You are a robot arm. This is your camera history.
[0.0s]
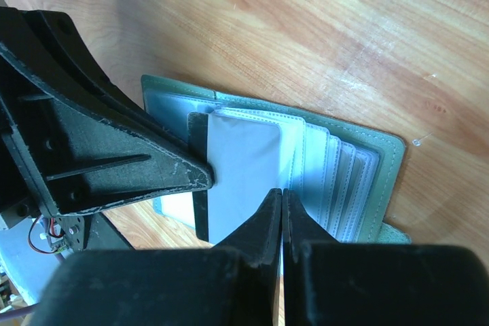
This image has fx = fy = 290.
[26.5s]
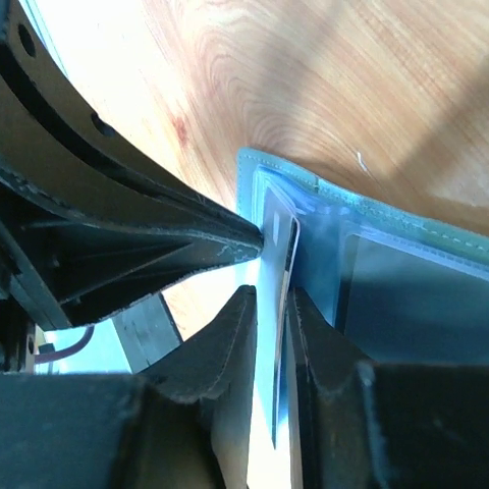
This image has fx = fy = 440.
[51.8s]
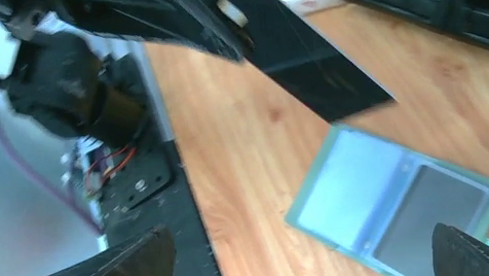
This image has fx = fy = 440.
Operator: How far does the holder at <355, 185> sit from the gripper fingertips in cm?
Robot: 23.4
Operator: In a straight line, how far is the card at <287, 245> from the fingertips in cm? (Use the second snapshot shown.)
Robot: 2.3
